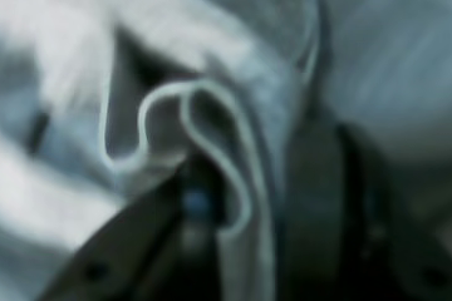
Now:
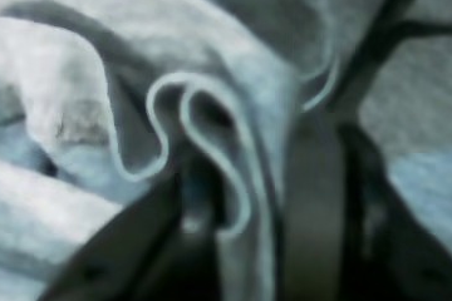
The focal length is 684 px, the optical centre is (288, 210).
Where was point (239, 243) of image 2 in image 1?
moved
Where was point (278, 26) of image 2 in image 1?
moved
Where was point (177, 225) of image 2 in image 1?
on the gripper
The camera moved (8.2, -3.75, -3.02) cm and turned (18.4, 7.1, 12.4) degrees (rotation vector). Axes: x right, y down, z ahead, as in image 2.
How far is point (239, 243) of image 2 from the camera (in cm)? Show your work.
Match in image 1: it moved, so can't triangulate
Depth: about 9.6 cm
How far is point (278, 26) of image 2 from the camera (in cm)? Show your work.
Match in image 1: it moved, so can't triangulate
Depth: about 12.7 cm
